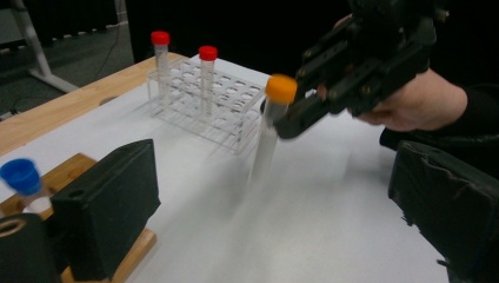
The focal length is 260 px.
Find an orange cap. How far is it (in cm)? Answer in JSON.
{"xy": [281, 86], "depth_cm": 17.2}
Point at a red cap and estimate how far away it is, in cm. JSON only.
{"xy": [208, 52], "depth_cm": 30.0}
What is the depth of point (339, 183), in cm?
34.2
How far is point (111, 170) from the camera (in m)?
0.067
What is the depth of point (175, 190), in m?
0.298
